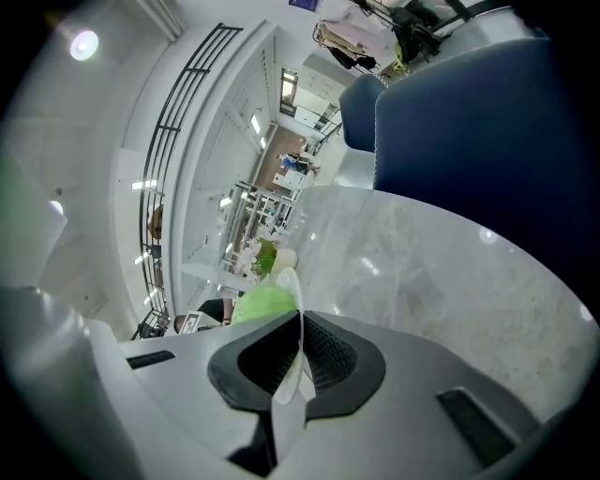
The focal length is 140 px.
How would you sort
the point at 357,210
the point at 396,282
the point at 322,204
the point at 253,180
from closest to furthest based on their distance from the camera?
1. the point at 396,282
2. the point at 357,210
3. the point at 322,204
4. the point at 253,180

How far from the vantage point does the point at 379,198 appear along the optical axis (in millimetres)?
210

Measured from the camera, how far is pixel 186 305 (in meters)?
3.400

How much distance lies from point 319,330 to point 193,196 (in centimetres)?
326.1

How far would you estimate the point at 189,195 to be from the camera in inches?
85.67

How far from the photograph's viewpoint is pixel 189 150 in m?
1.805

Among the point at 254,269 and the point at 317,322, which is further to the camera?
the point at 254,269

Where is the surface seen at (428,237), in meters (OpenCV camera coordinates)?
(0.134, -0.003, 0.119)

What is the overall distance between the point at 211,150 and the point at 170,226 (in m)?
1.728

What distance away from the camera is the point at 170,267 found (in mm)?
2546

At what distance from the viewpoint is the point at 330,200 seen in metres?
0.398

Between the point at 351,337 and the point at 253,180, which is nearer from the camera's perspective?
the point at 351,337

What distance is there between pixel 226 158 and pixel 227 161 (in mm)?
132

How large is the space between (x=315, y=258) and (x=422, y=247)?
0.259 m

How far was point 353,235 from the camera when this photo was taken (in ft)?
0.803

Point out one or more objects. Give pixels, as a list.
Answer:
- cabbage (263,305)
- plate (292,286)

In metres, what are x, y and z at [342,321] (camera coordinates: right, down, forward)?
(0.028, 0.054, 0.086)

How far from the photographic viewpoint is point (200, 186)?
2491 millimetres
